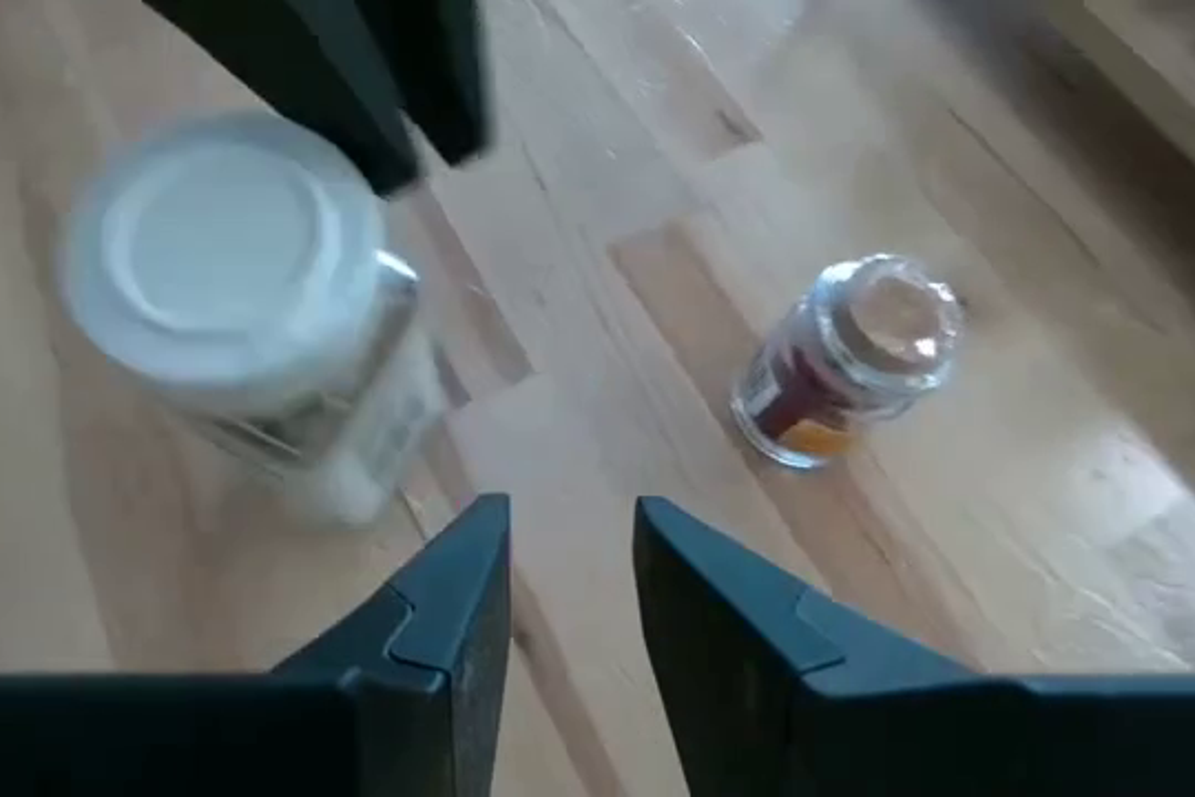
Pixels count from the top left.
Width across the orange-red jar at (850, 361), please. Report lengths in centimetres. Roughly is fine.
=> Roughly 4 centimetres.
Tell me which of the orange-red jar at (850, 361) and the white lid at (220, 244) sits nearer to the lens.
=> The white lid, it seems.
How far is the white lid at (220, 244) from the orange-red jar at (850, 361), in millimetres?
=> 146 millimetres
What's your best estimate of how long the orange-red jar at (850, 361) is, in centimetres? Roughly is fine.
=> Around 7 centimetres long.
